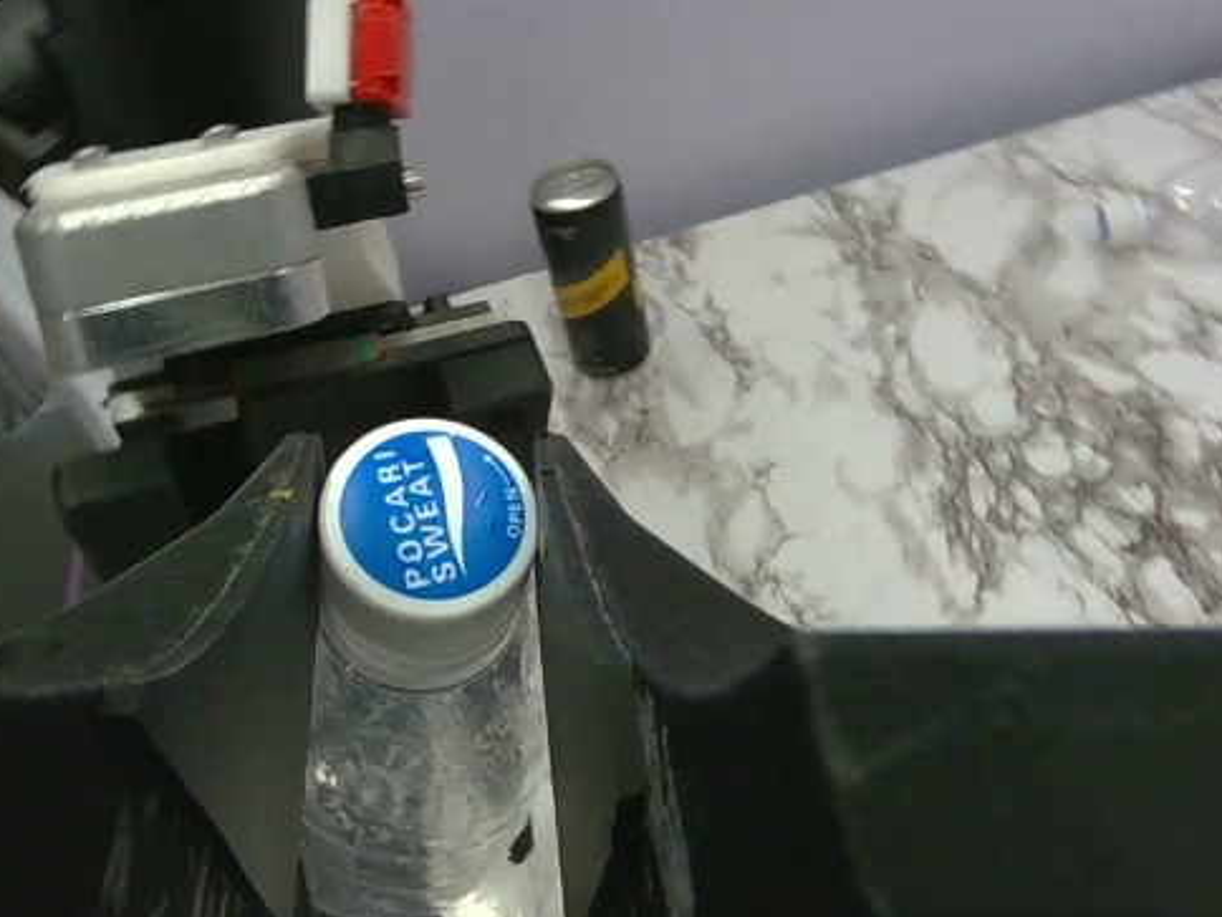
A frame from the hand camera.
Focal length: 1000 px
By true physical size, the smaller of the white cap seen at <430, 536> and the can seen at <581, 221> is the white cap.
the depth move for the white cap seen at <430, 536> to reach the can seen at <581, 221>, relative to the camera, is farther
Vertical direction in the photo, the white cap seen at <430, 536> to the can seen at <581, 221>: up.
